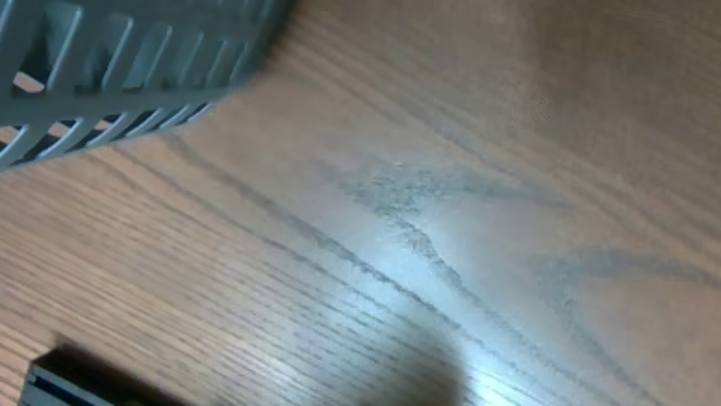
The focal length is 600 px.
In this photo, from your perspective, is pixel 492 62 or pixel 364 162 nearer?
pixel 492 62

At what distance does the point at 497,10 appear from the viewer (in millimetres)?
287

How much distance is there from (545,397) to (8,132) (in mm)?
262

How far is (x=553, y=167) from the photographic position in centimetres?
28.9

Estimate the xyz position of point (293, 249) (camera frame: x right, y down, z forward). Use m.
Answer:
(-0.035, 0.025, 0.332)

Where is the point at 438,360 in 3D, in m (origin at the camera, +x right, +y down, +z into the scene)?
(0.042, 0.085, 0.319)

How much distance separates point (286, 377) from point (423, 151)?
150mm

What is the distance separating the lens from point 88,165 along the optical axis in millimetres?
358

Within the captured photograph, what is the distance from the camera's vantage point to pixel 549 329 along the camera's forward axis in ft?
0.986

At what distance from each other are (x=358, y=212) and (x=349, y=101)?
0.057 metres

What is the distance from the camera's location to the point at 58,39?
0.570ft

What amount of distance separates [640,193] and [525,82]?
78 mm

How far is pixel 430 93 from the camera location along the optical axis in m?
0.301

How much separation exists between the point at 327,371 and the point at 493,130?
6.33 inches

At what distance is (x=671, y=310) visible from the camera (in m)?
0.282

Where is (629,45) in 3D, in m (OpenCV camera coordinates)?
(0.127, -0.074, 0.272)

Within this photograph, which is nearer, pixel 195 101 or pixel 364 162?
pixel 195 101

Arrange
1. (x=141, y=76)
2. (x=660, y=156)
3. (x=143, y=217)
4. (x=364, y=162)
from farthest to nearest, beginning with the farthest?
(x=143, y=217) → (x=364, y=162) → (x=660, y=156) → (x=141, y=76)

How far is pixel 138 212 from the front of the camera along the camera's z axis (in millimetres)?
354

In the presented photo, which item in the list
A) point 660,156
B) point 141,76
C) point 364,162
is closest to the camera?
point 141,76

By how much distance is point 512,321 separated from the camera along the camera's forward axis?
0.305 metres

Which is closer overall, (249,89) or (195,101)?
(195,101)

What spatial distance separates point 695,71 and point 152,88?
0.771ft
